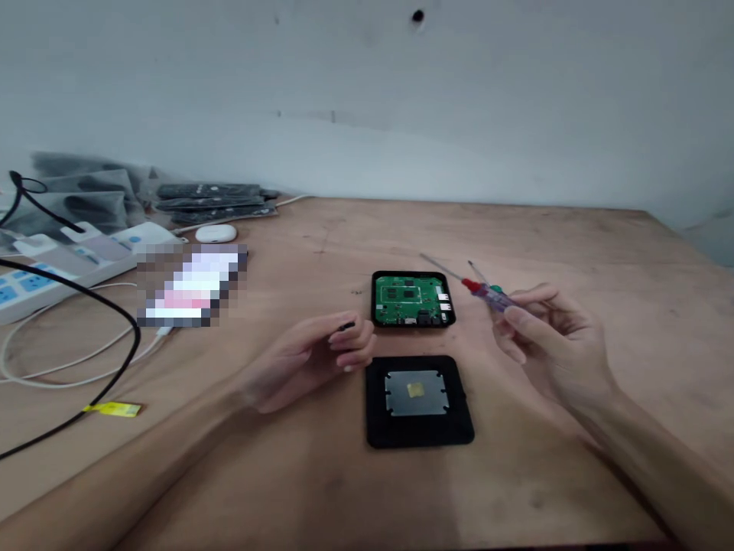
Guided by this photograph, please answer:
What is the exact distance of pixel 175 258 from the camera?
345 mm

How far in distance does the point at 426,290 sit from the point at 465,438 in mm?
217

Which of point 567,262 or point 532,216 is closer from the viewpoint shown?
point 567,262

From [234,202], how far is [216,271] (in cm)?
16.7

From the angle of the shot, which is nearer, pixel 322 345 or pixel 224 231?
pixel 322 345

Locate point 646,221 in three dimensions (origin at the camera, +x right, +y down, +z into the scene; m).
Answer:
(0.625, -0.160, 0.504)

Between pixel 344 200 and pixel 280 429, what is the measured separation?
0.493m

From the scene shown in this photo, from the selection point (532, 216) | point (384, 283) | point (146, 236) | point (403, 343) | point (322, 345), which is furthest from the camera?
point (532, 216)

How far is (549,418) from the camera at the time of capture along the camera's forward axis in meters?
0.240

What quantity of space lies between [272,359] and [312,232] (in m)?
0.312

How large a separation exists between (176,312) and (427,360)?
34.7 cm

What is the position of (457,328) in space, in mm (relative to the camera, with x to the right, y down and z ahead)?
(122, 95, 316)

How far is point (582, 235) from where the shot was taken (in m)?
0.461

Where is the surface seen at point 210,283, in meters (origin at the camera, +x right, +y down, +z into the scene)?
(-0.233, 0.016, 0.374)

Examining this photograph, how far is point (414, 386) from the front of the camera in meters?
0.255

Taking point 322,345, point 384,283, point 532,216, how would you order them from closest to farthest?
1. point 322,345
2. point 384,283
3. point 532,216

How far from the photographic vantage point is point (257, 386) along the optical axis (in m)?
0.197

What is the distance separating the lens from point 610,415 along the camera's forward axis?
0.577 ft

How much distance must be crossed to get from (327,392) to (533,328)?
0.223 metres

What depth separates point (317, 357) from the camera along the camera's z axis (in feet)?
0.775

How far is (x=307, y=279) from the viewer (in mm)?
362

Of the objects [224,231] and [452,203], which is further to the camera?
[452,203]

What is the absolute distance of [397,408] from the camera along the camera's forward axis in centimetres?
24.2
